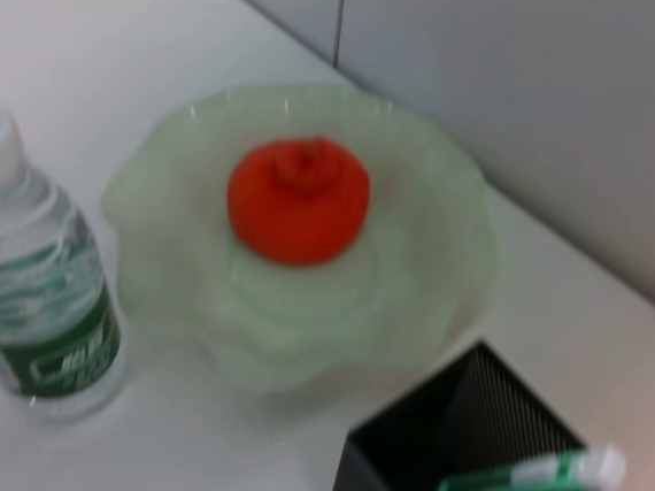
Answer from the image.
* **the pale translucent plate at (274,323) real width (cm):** 20
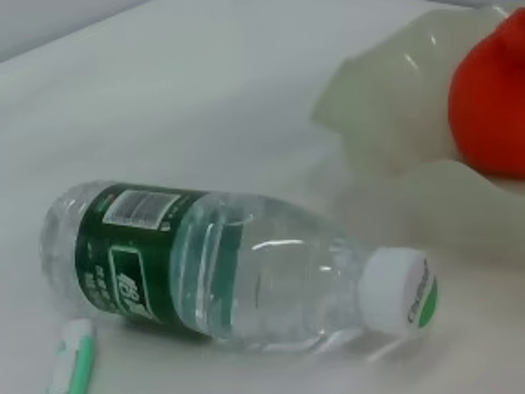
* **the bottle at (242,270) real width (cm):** 6
